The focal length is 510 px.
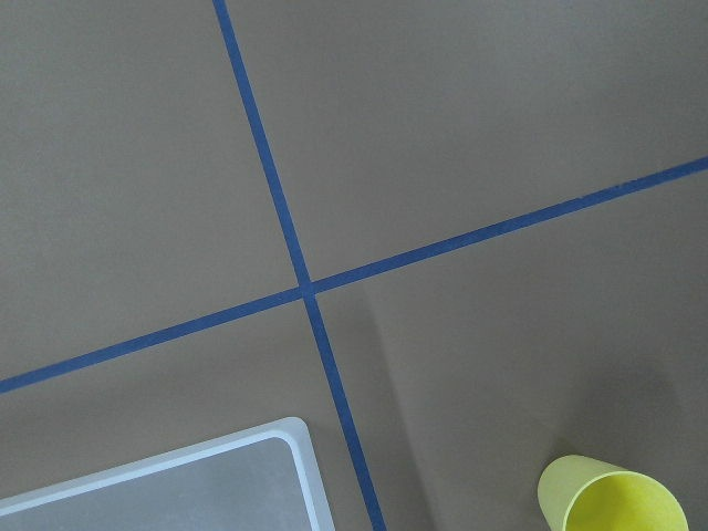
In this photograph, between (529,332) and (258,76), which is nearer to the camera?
(529,332)

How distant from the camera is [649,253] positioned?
0.41m

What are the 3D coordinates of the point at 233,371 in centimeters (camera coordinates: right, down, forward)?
(-9.6, 8.3, 41.0)

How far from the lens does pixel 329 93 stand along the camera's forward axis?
1.408ft

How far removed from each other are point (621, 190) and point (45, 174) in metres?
0.47

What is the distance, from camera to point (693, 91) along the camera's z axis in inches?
16.47

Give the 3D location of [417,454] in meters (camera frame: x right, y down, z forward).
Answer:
(0.049, 0.145, 0.399)

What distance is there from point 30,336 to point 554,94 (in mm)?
474

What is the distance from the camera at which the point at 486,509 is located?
1.290ft

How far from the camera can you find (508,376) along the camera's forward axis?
0.40m

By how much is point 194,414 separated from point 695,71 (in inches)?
19.45

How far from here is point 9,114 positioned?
0.44 m

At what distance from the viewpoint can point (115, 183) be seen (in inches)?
16.86

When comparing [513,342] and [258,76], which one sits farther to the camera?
[258,76]

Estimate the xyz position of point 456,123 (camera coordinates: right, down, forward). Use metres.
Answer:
(0.084, -0.119, 0.423)

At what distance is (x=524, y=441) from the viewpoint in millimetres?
397

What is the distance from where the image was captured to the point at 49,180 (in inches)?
16.95

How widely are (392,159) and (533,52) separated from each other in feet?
0.49

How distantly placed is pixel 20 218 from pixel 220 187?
0.17 metres

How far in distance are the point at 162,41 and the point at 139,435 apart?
328mm
